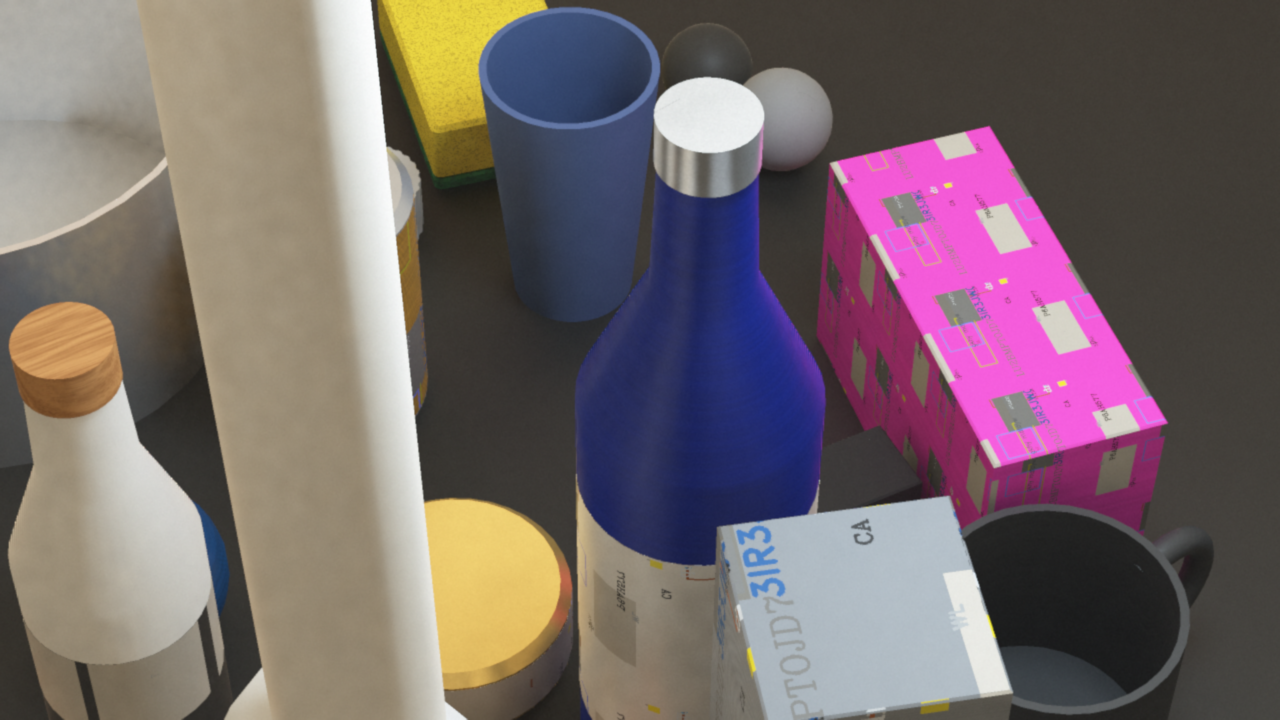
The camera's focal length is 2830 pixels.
How far away from the viewer does the ball seen at (791, 117) sit?
115.7 centimetres

Using depth, how far is the ball seen at (791, 117) from the bottle seen at (106, 541)?
41.2 centimetres

Distance of the cup seen at (570, 167) from the lens?
105.5 centimetres

How much deeper does the point at (549, 5) sit in the image than the point at (516, 47)?
17.6 centimetres

At what distance from the camera does the bottle seen at (106, 541) appear?
84.5 centimetres

Give me the range from the camera to the box seen at (979, 337).
99.4 centimetres

In terms of depth, which comes first from the camera: the point at (1165, 656) or the point at (555, 91)?
the point at (1165, 656)

